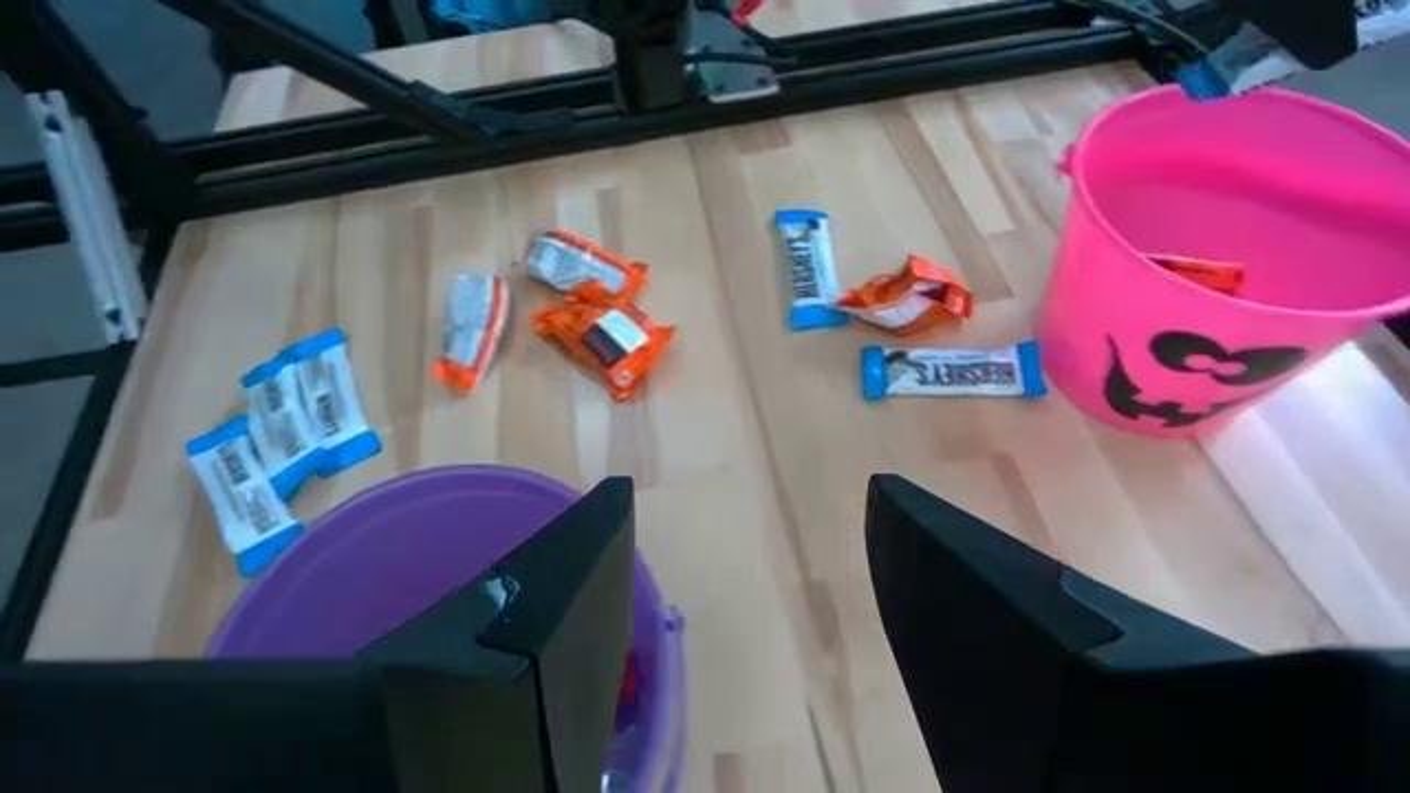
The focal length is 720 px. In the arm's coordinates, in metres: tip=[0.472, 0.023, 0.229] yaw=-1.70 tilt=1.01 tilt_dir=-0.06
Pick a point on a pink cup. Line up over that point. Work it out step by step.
Pink cup: pixel (1256, 179)
Where the gripper would land: (790, 778)
Gap right in the picture ≈ 0.251 m
Gap up in the picture ≈ 0.248 m
Picture right, in the arm's axes = (cos(yaw), sin(yaw)) = (cos(-1.70), sin(-1.70)) = (-0.129, -0.992)
Picture up, in the arm's axes = (-sin(yaw), cos(yaw)) = (0.992, -0.129)
Move = gap right × picture right + gap up × picture up = 0.251 × (-0.129, -0.992) + 0.248 × (0.992, -0.129) = (0.214, -0.281) m
Target = tip + move = (0.472, 0.023) + (0.214, -0.281) = (0.686, -0.258) m
Distance to move = √(0.214² + (-0.281)²) = 0.353 m
Lined up before moving (within 0.02 m)? 0.353 ≥ 0.02, so no
